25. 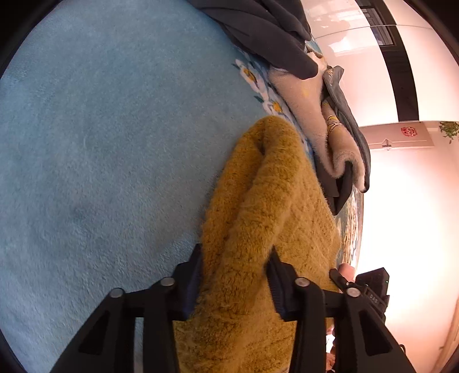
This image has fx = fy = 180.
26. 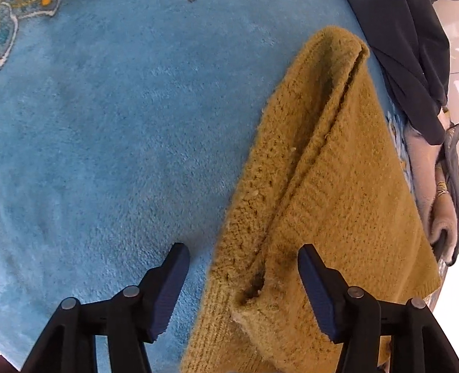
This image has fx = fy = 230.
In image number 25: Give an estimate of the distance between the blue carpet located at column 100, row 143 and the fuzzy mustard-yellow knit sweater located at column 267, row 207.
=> roughly 0.107 meters
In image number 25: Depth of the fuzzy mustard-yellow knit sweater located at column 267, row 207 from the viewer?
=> 0.102 meters from the camera.
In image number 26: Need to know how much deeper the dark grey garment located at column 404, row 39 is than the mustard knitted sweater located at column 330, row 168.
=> 0.057 meters.
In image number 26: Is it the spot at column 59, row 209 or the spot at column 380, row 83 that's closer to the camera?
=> The spot at column 59, row 209 is the nearer one.
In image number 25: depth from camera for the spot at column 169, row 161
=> Around 0.112 meters.
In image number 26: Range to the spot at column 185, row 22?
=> 0.106 meters, roughly.
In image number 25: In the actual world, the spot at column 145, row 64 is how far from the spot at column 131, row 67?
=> Approximately 0.012 meters.
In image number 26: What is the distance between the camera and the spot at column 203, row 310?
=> About 0.111 meters from the camera.
